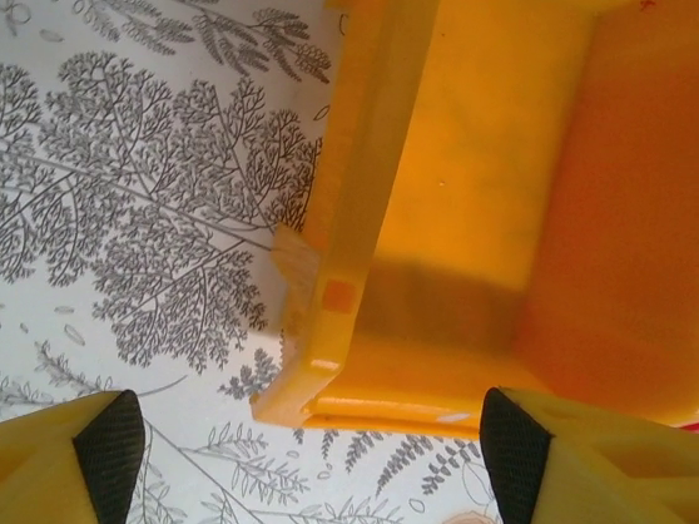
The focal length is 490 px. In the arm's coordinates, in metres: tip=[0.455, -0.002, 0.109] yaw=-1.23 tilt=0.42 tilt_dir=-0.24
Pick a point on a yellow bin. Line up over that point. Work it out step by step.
Yellow bin: at (500, 236)
Going straight down, the gripper lands at: (291, 375)
Error right in the image ≈ 0.102 m
Error up in the image ≈ 0.020 m
Image right, in the arm's axes = (cos(yaw), sin(yaw)) = (cos(-1.23), sin(-1.23)) = (0.334, -0.942)
Image up, in the arm's axes = (-sin(yaw), cos(yaw)) = (0.942, 0.334)
Move = error right × image right + error up × image up = 0.102 × (0.334, -0.942) + 0.020 × (0.942, 0.334) = (0.053, -0.089) m
Goal = tip + move = (0.455, -0.002) + (0.053, -0.089) = (0.508, -0.091) m
Length of the move = √(0.053² + (-0.089)²) = 0.104 m
Lined up before the move (within 0.02 m)? 0.104 ≥ 0.02, so no
